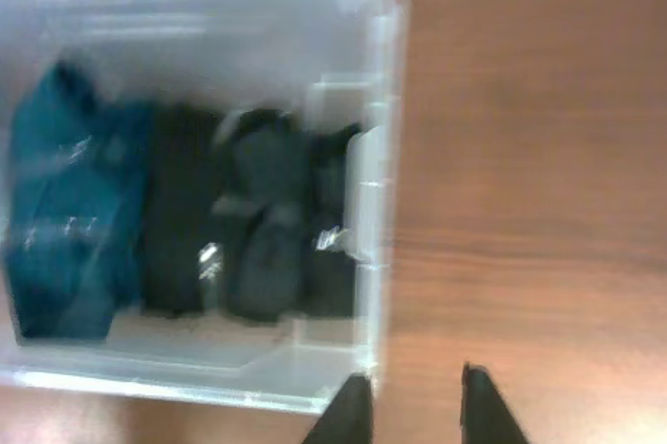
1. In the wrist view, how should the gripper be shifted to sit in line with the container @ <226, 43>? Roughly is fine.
left 0.14 m / up 0.05 m
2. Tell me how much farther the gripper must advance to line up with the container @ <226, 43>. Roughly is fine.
0.33 m
